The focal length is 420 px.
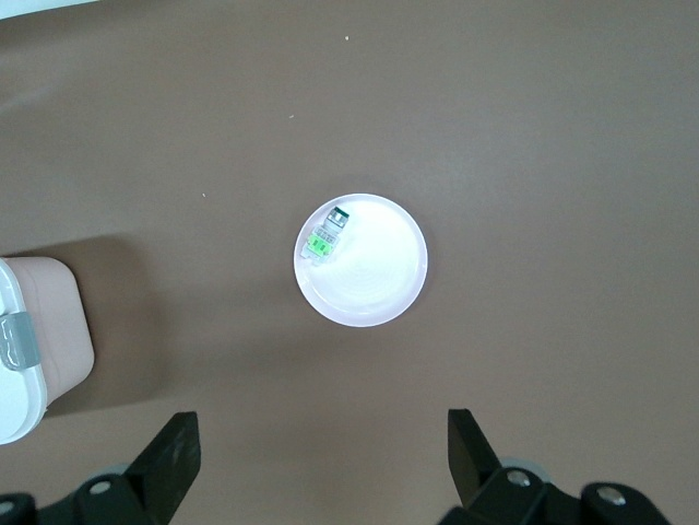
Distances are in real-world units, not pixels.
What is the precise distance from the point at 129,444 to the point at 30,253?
1.084ft

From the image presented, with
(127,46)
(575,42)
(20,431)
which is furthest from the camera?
(127,46)

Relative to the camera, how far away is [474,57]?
0.566 meters

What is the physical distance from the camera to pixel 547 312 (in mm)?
592

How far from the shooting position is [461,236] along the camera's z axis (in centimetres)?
59.0

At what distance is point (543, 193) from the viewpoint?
1.892 feet

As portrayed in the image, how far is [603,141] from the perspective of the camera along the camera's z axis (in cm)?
56.5

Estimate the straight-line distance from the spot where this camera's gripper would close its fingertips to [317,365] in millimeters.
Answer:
468

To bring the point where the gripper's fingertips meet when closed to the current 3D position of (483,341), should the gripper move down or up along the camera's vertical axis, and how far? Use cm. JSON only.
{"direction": "down", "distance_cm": 5.1}

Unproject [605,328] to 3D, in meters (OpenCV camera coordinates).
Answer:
(0.356, 0.090, 0.589)

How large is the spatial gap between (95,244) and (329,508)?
53.2 cm

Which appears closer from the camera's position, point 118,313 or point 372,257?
point 372,257

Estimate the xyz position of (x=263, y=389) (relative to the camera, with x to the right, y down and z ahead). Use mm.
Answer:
(-132, 188, 631)

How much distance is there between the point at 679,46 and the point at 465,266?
395 mm

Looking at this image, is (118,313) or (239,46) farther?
(118,313)

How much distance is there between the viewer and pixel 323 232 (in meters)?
0.567

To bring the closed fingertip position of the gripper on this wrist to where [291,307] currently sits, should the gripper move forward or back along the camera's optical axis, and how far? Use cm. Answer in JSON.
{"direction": "forward", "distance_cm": 45.2}

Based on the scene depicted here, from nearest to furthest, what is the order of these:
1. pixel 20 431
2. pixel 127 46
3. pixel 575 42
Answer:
pixel 20 431 → pixel 575 42 → pixel 127 46

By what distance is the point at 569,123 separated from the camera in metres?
0.566

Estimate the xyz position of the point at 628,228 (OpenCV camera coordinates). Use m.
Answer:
(0.378, -0.049, 0.574)

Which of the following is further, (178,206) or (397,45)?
(178,206)

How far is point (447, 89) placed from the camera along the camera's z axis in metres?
0.572

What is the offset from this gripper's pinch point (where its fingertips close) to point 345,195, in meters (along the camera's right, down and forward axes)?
(0.002, -0.157, 0.431)

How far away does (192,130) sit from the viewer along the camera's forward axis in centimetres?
60.0

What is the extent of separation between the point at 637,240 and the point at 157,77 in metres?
0.707

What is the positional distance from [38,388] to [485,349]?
1.881 ft

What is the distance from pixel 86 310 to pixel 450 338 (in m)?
0.546
